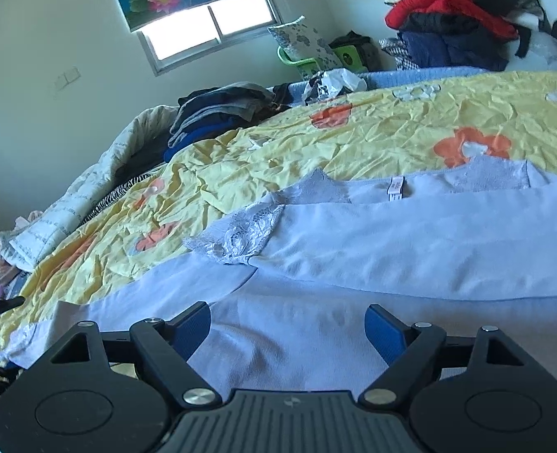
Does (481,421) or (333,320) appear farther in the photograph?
(333,320)

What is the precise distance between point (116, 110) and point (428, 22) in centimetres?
191.5

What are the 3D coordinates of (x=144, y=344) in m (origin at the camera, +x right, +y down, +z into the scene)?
(-0.037, 0.032, 0.075)

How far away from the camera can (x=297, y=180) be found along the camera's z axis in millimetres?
385

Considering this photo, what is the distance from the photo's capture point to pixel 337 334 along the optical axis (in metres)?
0.182

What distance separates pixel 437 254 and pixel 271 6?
262.6 centimetres

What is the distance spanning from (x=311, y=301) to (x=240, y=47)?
7.705ft

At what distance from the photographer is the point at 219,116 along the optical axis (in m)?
0.708

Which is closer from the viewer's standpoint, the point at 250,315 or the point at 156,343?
the point at 156,343

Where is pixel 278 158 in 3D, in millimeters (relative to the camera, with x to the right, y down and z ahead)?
(0, -104, 469)

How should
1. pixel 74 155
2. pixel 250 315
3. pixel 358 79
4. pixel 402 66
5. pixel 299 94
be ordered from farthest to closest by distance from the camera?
pixel 74 155
pixel 402 66
pixel 299 94
pixel 358 79
pixel 250 315

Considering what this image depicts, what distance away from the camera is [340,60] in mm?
2047

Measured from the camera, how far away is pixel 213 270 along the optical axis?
11.32 inches

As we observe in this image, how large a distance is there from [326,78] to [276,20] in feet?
6.107

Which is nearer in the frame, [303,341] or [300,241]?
[303,341]

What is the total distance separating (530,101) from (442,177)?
29.9 cm

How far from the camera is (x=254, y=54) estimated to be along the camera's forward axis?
2122 millimetres

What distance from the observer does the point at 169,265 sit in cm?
32.7

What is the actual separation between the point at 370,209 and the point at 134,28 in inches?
86.11

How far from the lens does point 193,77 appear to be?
77.33 inches

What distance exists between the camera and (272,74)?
7.208 feet

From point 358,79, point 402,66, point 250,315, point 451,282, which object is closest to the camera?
point 451,282

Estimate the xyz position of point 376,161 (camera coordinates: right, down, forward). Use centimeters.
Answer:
(11.7, -7.8, 35.1)
